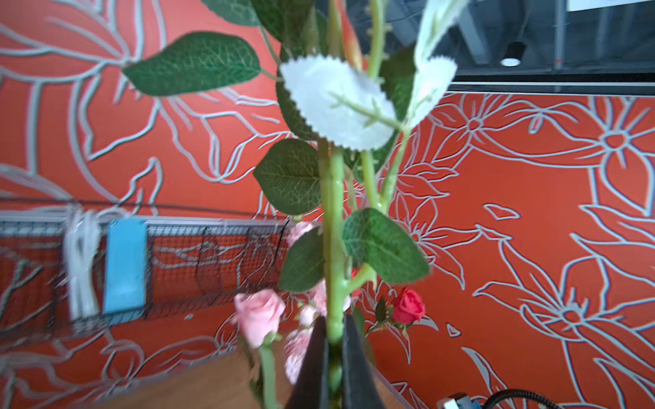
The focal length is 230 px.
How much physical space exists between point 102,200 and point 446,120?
36.08 inches

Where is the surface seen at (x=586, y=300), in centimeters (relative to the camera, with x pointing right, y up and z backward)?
(58.1, -22.4, -52.6)

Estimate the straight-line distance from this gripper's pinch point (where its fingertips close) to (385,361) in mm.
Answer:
942

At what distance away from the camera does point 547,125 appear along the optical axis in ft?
1.962

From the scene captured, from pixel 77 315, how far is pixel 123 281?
0.060 meters

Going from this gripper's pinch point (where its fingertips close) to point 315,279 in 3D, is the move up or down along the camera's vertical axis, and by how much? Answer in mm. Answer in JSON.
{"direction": "up", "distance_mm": 20}

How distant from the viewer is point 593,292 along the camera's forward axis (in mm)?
520

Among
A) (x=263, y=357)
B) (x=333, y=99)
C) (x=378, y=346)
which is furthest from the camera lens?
(x=378, y=346)

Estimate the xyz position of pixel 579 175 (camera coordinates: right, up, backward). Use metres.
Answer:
(0.591, 0.047, -0.550)

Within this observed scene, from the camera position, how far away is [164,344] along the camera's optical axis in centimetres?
58.4

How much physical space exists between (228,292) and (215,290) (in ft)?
0.124

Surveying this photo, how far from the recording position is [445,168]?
766mm

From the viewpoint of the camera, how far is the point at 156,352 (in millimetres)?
576

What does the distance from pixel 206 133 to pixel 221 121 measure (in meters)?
0.040

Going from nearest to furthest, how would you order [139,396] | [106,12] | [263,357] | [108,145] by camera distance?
[263,357] → [106,12] → [108,145] → [139,396]

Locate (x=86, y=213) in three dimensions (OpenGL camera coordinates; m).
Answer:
(-0.387, -0.025, -0.359)

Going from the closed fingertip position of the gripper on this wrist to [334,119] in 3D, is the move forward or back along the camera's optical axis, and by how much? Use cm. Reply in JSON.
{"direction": "back", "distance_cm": 2.3}

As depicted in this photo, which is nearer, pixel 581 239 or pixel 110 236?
pixel 110 236

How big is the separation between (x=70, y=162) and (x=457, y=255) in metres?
0.920

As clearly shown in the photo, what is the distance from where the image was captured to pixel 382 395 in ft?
2.307

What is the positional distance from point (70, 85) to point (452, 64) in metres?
0.543

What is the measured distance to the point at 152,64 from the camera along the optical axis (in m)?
0.077

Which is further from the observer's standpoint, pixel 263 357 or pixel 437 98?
pixel 263 357

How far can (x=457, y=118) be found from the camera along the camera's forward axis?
75.5cm

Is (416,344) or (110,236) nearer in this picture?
(110,236)

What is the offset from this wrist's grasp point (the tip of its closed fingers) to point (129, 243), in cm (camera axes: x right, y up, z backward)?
(-35.3, -2.6, -30.3)

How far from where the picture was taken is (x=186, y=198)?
0.512 meters
